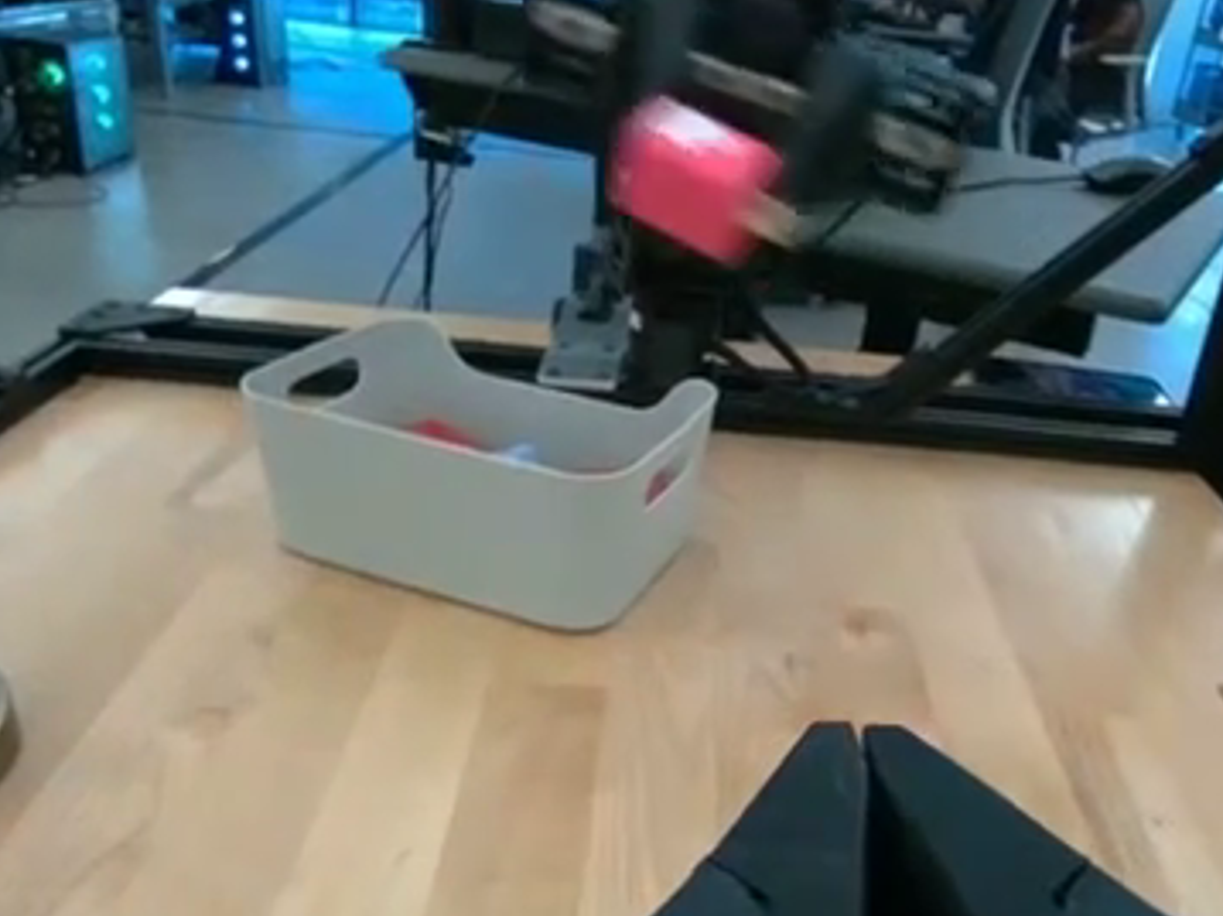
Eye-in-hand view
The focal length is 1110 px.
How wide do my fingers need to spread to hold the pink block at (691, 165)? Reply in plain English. roughly 5.1 cm
